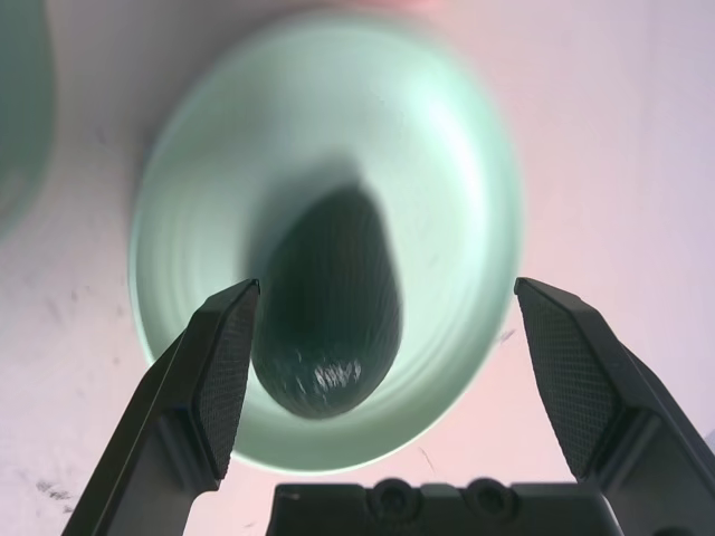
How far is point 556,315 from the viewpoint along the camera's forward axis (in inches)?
4.05

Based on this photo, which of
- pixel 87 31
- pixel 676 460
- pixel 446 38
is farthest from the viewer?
pixel 446 38

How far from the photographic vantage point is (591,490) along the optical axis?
61 millimetres

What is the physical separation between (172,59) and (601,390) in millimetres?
162

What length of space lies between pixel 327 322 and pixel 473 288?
0.334ft

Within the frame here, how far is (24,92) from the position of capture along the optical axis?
5.26 inches

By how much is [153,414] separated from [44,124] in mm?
114

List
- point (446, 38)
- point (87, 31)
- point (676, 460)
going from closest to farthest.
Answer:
point (676, 460)
point (87, 31)
point (446, 38)

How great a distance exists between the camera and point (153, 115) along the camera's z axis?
15.3 centimetres

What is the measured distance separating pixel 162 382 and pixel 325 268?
87 mm

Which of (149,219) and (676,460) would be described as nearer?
(676,460)

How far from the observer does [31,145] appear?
0.137m

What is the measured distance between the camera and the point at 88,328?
15.5 cm

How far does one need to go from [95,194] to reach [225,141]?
47 mm

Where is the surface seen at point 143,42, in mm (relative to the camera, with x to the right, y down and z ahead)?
(-71, -76, 148)

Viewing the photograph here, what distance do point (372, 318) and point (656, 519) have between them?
0.360ft

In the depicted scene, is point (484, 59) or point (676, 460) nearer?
point (676, 460)

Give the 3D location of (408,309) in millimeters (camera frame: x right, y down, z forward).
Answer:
(28, 21, 218)

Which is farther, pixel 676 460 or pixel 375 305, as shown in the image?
pixel 375 305

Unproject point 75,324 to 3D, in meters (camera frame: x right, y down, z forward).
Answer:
(-0.097, 0.020, 0.153)

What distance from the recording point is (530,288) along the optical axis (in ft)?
0.389

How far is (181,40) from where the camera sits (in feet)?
0.498

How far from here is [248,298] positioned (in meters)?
0.116
